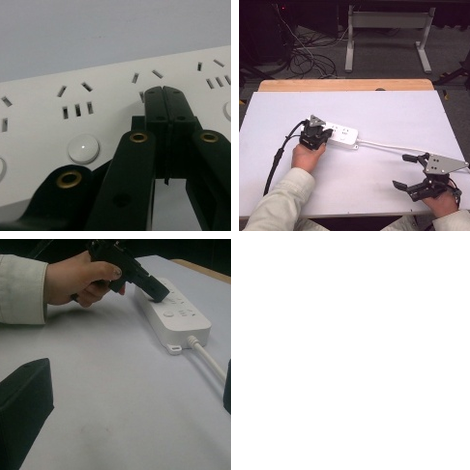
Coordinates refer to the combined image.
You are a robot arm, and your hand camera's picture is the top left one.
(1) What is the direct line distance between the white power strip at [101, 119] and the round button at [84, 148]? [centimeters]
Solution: About 1.8 centimeters.
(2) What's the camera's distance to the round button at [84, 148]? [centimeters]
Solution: About 10.2 centimeters.
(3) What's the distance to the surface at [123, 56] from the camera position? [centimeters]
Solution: About 17.5 centimeters.
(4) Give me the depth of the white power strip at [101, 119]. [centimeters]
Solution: About 11.2 centimeters.
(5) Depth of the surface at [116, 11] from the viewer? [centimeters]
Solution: About 20.7 centimeters.
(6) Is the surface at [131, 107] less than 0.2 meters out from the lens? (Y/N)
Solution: Y.
